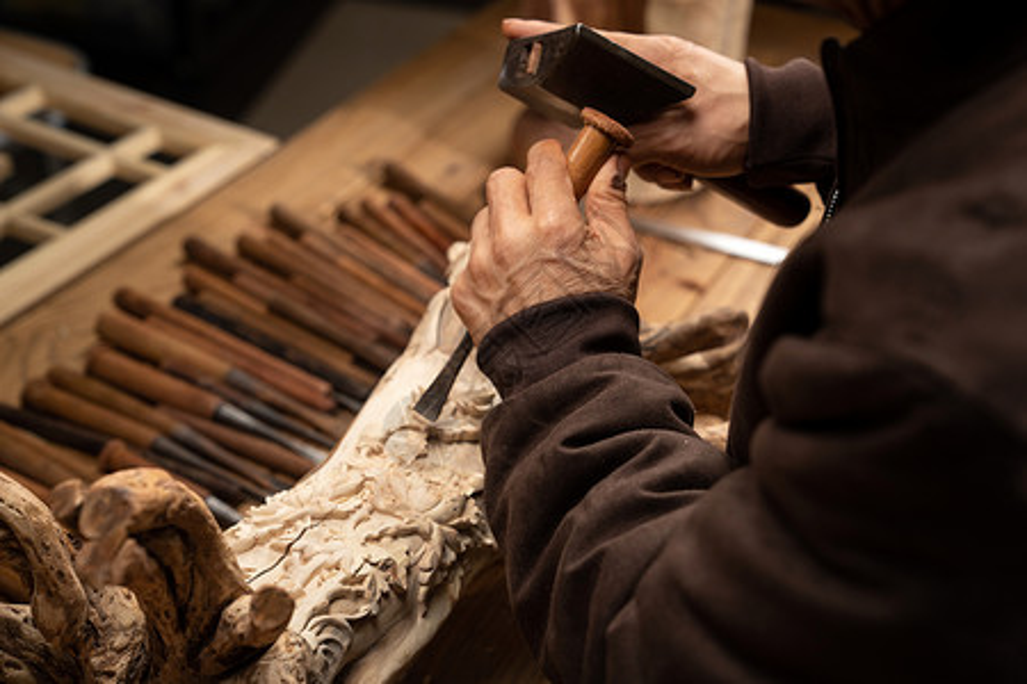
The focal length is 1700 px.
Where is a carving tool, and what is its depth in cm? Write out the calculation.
Pixel: (580, 181)
Edges: (423, 416), (612, 119)
Apparent span = sqrt((612 - 423)**2 + (416 - 119)**2) = 352 px
True span ~ 21.0 cm
Depth = focal length * true span / apparent span = 1700 * 21.0 / 352 = 101.4 cm
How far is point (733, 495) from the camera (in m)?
0.788
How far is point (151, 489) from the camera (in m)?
0.835
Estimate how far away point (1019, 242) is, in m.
0.717
